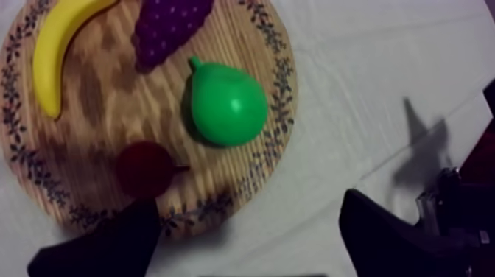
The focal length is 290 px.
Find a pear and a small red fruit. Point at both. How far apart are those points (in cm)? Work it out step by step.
Pear: at (224, 104), depth ~ 22.8 cm
Small red fruit: at (145, 169), depth ~ 22.3 cm
Offset in the image plane ~ 8.4 cm
Depth offset = 22.8 - 22.3 = 0.5 cm
Straight-line distance = sqrt(offset in the image plane**2 + depth offset**2) = sqrt(8.4**2 + 0.5**2) = 8.4 cm
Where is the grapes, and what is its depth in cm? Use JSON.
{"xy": [169, 27], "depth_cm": 23.4}
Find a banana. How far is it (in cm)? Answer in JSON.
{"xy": [54, 52], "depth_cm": 20.7}
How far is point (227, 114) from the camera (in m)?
0.229
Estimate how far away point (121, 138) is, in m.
0.254
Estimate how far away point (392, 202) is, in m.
0.361
